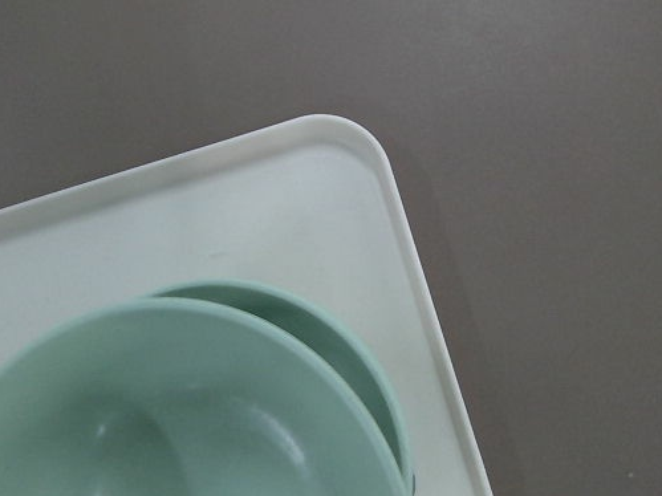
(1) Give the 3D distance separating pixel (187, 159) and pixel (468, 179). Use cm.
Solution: Around 13.5 cm
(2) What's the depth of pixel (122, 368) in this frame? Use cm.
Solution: Around 21.7 cm
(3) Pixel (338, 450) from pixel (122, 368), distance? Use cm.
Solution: Around 8.0 cm
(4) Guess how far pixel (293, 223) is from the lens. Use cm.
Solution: Around 28.9 cm
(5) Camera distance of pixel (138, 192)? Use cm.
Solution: Around 30.3 cm
